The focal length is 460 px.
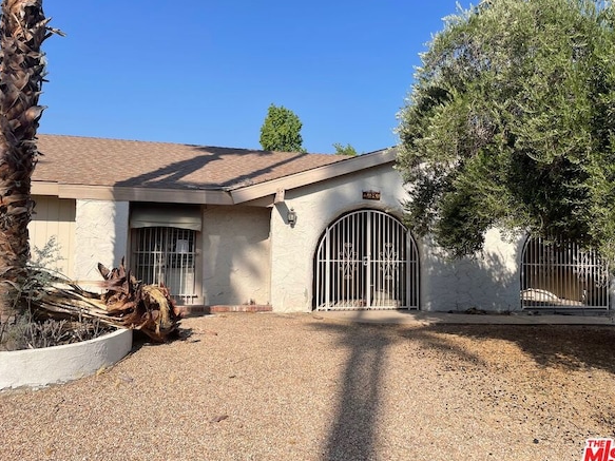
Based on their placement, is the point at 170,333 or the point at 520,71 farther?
the point at 170,333

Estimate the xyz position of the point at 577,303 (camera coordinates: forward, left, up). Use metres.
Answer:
(13.04, -7.51, -2.02)

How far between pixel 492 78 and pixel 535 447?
14.2 ft

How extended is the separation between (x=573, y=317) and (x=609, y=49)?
881 centimetres

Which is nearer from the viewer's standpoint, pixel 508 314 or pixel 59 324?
pixel 59 324

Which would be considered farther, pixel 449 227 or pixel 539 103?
pixel 449 227

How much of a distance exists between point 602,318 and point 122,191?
458 inches

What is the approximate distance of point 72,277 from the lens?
994cm

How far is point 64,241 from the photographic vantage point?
33.8ft

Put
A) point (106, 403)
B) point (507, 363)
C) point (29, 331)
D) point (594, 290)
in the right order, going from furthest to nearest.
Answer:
1. point (594, 290)
2. point (507, 363)
3. point (29, 331)
4. point (106, 403)

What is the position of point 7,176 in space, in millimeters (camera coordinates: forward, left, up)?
(5418, 3528, 633)

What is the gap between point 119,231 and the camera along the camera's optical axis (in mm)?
9927

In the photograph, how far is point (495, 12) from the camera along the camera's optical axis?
6284 mm

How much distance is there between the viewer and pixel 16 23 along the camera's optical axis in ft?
18.1

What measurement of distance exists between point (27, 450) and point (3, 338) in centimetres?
218

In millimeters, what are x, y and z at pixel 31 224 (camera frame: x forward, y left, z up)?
(10204, 6118, 140)

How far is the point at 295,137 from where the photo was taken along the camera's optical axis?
3355cm

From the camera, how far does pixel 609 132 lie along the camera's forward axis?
170 inches

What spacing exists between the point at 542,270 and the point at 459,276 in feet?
8.69

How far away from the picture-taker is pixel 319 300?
11437mm

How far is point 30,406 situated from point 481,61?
22.4ft

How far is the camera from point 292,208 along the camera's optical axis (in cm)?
1087

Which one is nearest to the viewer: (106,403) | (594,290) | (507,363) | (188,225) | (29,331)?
(106,403)
